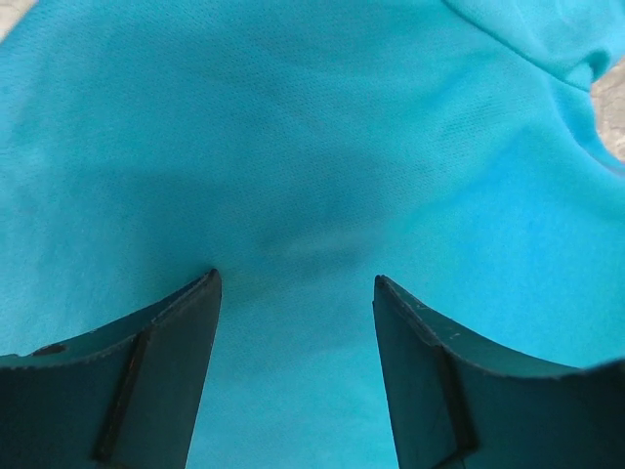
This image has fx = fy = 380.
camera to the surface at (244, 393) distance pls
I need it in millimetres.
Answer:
179 millimetres
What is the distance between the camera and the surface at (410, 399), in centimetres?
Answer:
9.5 centimetres
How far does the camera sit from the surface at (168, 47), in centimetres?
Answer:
11.9 centimetres
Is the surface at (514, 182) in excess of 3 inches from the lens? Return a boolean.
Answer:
True
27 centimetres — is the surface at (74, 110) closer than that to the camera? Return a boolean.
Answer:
True
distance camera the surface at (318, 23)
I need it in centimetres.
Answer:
13.3 centimetres
